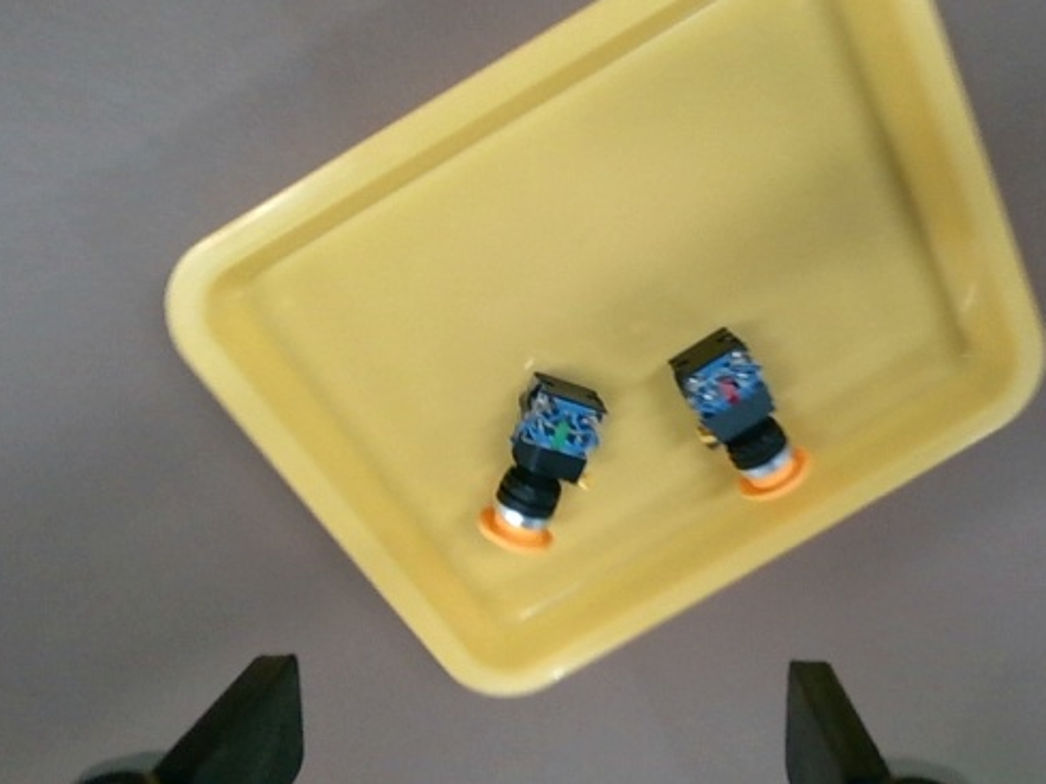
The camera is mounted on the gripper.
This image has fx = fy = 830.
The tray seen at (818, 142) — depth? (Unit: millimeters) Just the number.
370
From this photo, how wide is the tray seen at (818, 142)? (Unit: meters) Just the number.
0.340
